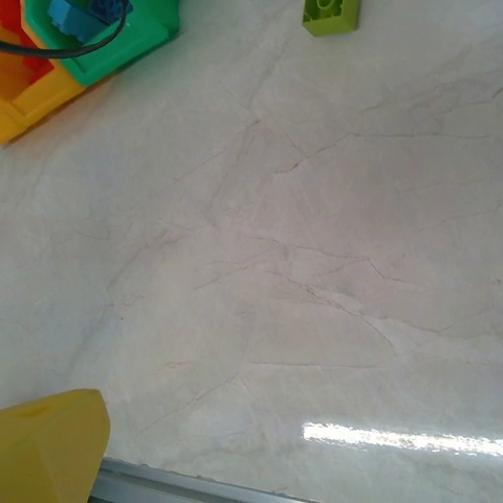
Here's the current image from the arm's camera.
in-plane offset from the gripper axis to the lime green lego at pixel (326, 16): 1 centimetre to the right; 9 centimetres up
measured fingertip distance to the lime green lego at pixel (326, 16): 27 centimetres
